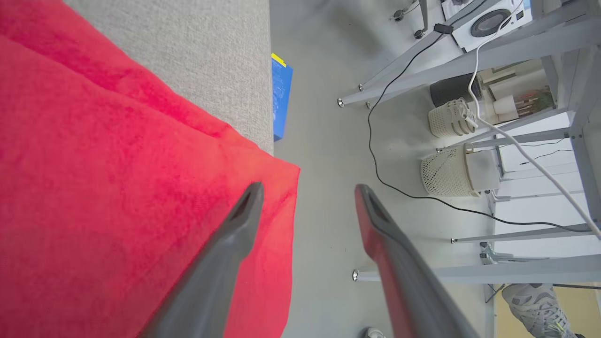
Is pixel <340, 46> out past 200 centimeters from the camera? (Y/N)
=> N
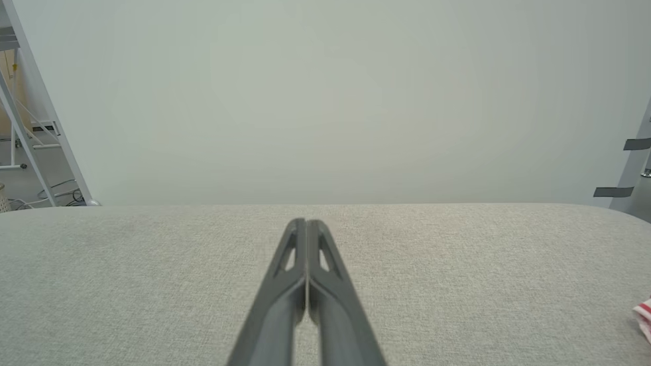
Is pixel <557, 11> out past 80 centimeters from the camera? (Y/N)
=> N
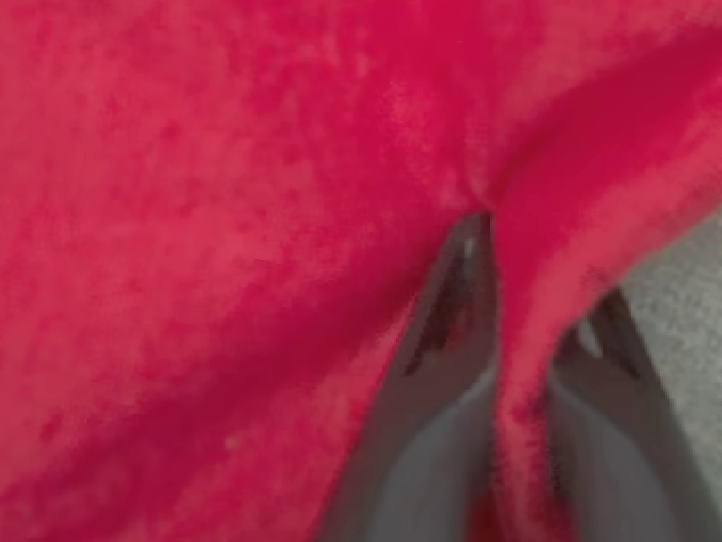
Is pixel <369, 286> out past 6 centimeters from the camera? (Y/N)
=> Y
